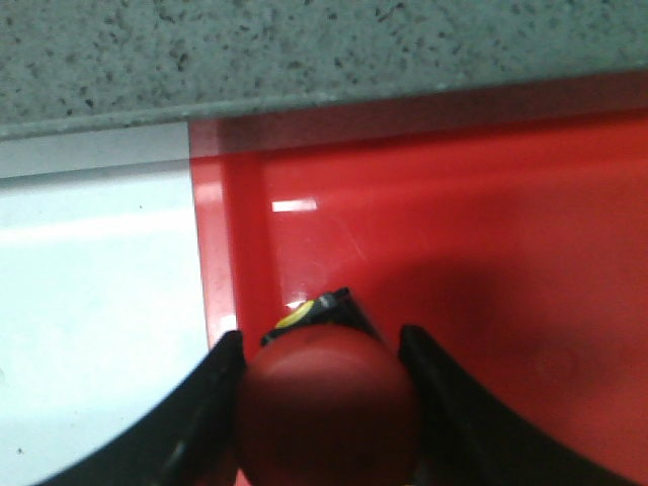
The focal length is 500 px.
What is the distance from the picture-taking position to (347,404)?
84 millimetres

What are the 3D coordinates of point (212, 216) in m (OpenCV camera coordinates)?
(-0.042, -0.006, 0.191)

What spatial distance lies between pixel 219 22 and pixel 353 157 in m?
0.100

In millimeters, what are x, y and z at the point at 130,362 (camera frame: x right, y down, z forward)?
(-83, 57, 218)

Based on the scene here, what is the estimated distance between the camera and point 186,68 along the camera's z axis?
131 millimetres

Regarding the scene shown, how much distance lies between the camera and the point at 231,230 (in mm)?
191

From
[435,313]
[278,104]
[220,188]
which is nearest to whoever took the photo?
[278,104]

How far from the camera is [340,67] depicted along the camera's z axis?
0.130 metres

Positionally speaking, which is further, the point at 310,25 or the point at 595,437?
the point at 595,437

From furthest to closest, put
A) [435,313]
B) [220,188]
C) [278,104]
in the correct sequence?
1. [435,313]
2. [220,188]
3. [278,104]

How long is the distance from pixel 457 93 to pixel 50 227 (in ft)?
0.611

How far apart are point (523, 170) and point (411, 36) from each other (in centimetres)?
11.2

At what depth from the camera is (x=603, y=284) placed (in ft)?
0.701

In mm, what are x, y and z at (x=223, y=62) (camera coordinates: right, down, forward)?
(-25, -44, 131)

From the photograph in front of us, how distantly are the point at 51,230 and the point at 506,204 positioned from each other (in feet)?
0.664

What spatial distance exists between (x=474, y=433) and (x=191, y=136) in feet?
0.357

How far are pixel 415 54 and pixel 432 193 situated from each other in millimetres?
98

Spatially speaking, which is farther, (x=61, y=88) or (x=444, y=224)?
(x=444, y=224)

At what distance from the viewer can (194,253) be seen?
0.222m

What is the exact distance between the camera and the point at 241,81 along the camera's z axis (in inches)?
5.14

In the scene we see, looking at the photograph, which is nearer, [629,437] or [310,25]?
[310,25]

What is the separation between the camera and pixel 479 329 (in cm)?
21.4

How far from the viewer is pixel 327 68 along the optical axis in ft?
0.427
